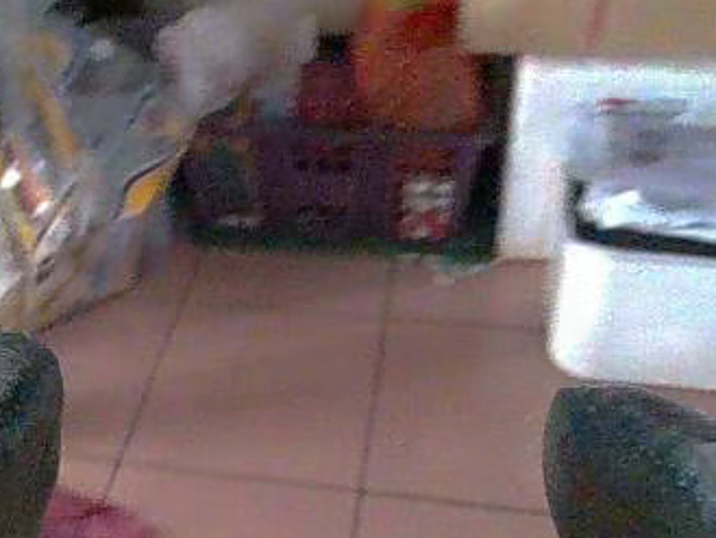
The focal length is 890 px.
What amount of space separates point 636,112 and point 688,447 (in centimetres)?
99.7

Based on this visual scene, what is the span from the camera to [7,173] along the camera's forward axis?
115.0cm

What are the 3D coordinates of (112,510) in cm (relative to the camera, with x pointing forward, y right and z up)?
(91.9, -26.8, -26.3)

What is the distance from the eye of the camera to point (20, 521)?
0.080 m

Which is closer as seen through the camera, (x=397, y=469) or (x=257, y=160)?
(x=397, y=469)

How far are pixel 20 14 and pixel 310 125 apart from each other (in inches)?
15.39

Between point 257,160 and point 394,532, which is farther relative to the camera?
point 257,160

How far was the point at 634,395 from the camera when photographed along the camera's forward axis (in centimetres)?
9.7

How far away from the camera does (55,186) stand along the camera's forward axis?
1.089 m

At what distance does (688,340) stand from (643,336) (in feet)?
0.155

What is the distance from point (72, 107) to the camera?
1.088 m

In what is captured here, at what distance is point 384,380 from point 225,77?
0.436 m

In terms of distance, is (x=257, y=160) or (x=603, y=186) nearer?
(x=603, y=186)

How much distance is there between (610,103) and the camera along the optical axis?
3.416 ft

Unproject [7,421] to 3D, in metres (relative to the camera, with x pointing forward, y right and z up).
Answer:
(0.076, -0.032, -0.014)

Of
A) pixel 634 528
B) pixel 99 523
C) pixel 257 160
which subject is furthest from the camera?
pixel 257 160

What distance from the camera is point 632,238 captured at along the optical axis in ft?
2.993

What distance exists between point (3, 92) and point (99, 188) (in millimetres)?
205

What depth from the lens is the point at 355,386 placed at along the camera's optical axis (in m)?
1.065

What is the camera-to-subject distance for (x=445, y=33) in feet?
3.576

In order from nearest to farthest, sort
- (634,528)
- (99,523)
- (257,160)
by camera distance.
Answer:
(634,528)
(99,523)
(257,160)

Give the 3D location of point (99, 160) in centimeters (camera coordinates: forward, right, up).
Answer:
(108.9, -32.7, 13.8)

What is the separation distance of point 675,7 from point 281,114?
1.546 ft
